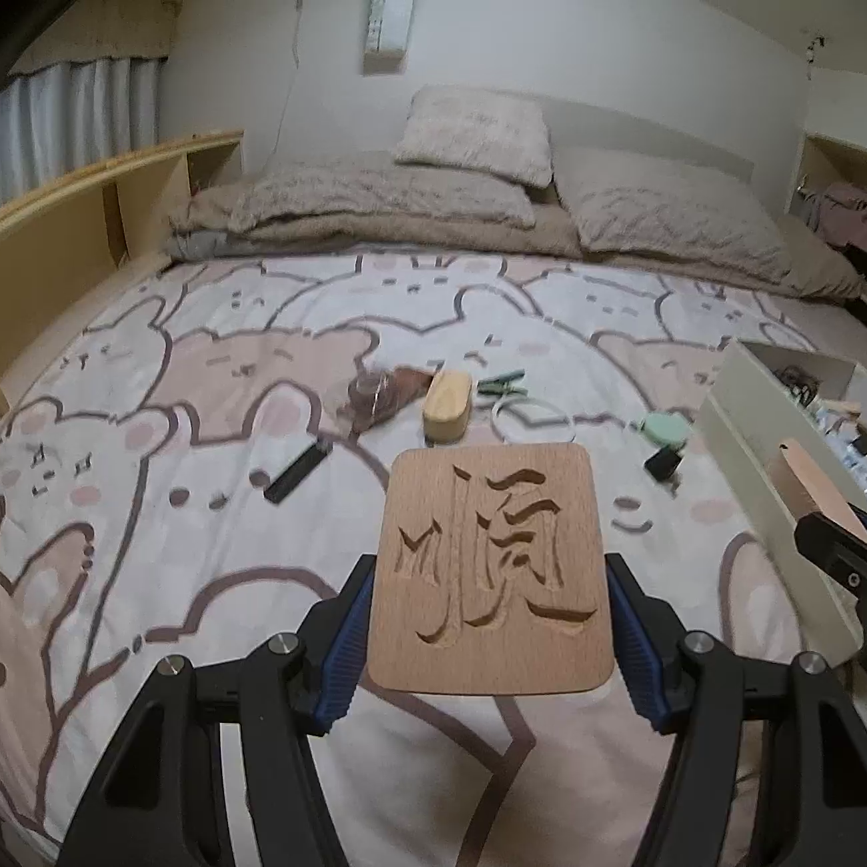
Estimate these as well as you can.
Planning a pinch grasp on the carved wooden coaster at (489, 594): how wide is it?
About 60 mm
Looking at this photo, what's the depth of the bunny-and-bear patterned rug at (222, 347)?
About 456 mm
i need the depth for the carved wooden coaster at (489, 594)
About 99 mm
